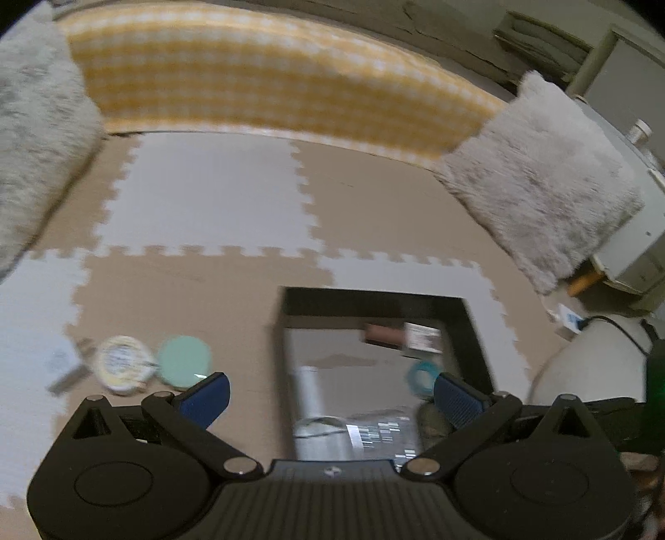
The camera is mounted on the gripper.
estimated depth of point 105,165:
0.35 metres
the yellow gingham cushion @ 265,83 vs point 226,307 farther:
the yellow gingham cushion @ 265,83
estimated depth of point 142,219:
0.32 metres
depth reading for point 175,166:
0.39 metres
point-to-point distance point 178,452–the yellow gingham cushion @ 265,83:
0.52 metres
point 443,57 distance to camera:
1.21 metres
